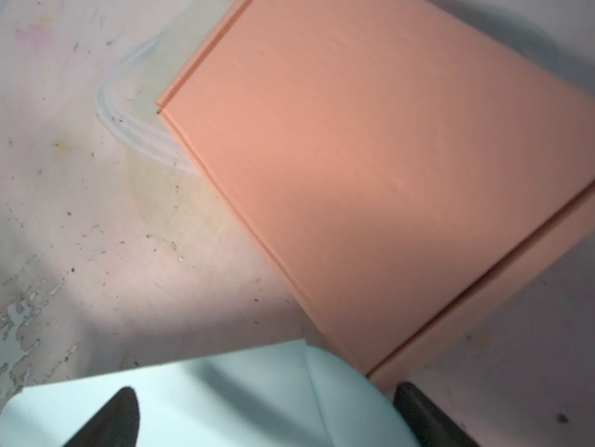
Q: Quick one: depth of point (590, 56)? Roughly is fine.
A: 14 centimetres
Q: Determine whether point (174, 256) is positioned at a distance of less than 30 centimetres from the camera. Reply YES or NO.
A: YES
Q: depth of point (34, 274)
Roughly is fine.
A: 21 centimetres
Q: Along the viewing direction, how far away is point (217, 18)? Roughly is fine.
A: 20 centimetres
